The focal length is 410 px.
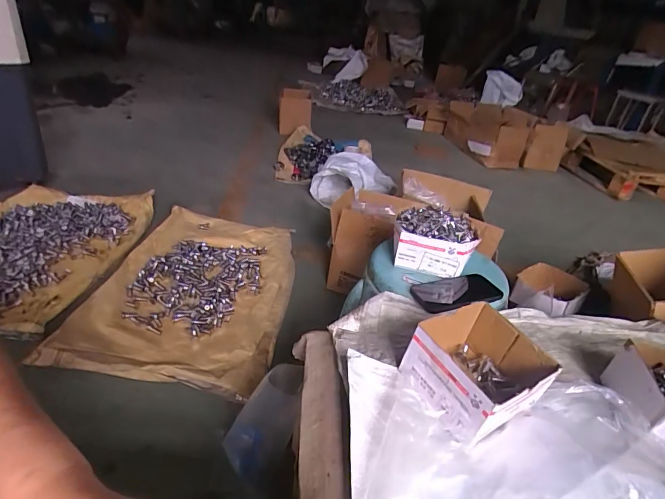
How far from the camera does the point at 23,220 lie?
135.2 centimetres

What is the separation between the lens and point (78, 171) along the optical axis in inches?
65.19

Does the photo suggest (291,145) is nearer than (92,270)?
No

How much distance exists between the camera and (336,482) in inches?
17.10

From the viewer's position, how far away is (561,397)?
1.776 feet

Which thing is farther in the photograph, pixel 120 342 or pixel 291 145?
pixel 291 145

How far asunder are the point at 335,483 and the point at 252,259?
38.79 inches

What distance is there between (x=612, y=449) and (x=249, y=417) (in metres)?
0.55

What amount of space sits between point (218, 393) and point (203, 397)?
3.3 cm

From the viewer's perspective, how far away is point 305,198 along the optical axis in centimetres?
192.2

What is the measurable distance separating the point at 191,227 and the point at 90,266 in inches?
14.20

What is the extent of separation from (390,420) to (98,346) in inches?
30.79

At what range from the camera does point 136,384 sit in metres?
0.89

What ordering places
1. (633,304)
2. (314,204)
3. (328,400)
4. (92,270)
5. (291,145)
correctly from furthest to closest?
1. (291,145)
2. (314,204)
3. (92,270)
4. (633,304)
5. (328,400)

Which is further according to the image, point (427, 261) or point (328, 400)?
point (427, 261)

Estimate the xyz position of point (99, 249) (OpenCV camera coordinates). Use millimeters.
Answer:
(-732, 1, 1276)

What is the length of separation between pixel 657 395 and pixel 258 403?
1.957ft

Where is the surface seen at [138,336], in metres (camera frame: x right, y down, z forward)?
(-0.475, 0.214, 0.996)

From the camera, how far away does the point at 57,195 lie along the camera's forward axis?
1.49m

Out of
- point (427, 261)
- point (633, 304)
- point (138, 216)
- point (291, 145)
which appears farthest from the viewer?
point (291, 145)

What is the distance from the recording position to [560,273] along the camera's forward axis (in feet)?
3.60

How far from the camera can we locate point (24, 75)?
1.28m

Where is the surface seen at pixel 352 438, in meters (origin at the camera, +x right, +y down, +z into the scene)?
(0.022, 0.207, 0.445)
